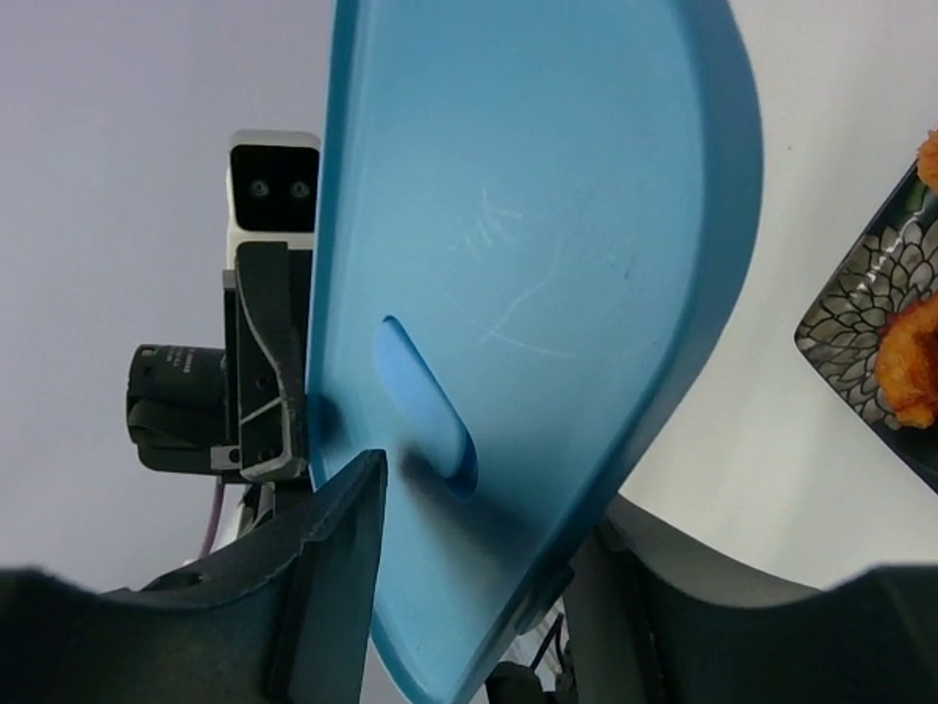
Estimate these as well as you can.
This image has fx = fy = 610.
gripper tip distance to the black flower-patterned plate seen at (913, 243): 38.9 cm
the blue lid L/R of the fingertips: Right
